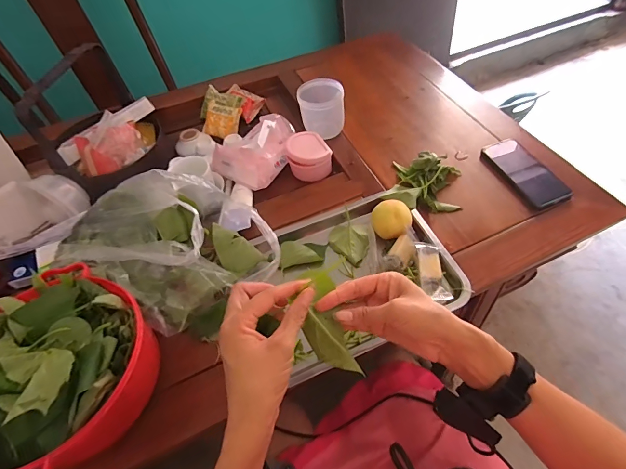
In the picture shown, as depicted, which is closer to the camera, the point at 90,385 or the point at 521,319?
the point at 90,385

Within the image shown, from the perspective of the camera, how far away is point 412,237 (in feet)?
1.79

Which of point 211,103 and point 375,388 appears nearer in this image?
point 375,388

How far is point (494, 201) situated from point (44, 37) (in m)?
1.36

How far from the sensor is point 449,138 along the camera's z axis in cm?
71.9

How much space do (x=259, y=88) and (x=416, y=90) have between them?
0.39m

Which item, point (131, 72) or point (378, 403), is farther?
point (131, 72)

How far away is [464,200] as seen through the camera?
0.61 meters

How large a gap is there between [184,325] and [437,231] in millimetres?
405

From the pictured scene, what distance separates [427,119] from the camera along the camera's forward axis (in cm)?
76.3

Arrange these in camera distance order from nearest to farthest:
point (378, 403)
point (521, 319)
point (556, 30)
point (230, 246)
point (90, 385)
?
point (90, 385) → point (230, 246) → point (378, 403) → point (521, 319) → point (556, 30)

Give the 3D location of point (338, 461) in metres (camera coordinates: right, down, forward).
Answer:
(0.043, 0.358, 0.574)

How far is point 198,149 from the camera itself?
79.1cm

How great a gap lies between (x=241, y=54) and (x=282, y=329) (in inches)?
59.19

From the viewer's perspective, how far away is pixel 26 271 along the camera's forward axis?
680 mm

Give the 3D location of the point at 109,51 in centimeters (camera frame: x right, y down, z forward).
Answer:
(-64.2, -58.7, 125.3)

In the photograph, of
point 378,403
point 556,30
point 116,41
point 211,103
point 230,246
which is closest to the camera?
point 230,246

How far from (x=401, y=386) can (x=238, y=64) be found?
56.34 inches

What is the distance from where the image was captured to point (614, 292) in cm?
118.8

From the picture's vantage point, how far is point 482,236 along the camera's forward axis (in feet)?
1.83

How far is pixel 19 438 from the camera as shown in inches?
14.68

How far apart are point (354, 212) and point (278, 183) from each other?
0.614ft

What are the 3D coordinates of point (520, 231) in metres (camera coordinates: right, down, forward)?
(0.336, -0.005, 0.556)
